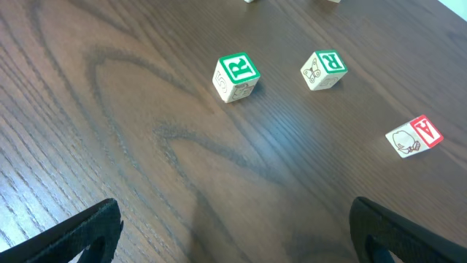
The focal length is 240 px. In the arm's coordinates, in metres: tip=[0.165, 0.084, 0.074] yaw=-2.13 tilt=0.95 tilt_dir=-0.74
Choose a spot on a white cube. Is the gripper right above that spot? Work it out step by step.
White cube: at (416, 137)
Where the gripper would land: (201, 234)
Error right in the picture ≈ 0.202 m
Error up in the picture ≈ 0.090 m
Picture right, in the arm's axes = (cos(yaw), sin(yaw)) = (cos(-2.13), sin(-2.13)) = (-0.531, -0.848)
Picture up, in the arm's axes = (-sin(yaw), cos(yaw)) = (0.848, -0.531)
Move = error right · picture right + error up · picture up = 0.202 · (-0.531, -0.848) + 0.090 · (0.848, -0.531) = (-0.031, -0.219) m
New position = tip + move = (0.165, 0.084) + (-0.031, -0.219) = (0.134, -0.135) m
Length of the move = √((-0.031)² + (-0.219)²) = 0.221 m
Lined up (within 0.02 m)? 0.221 ≥ 0.02, so no
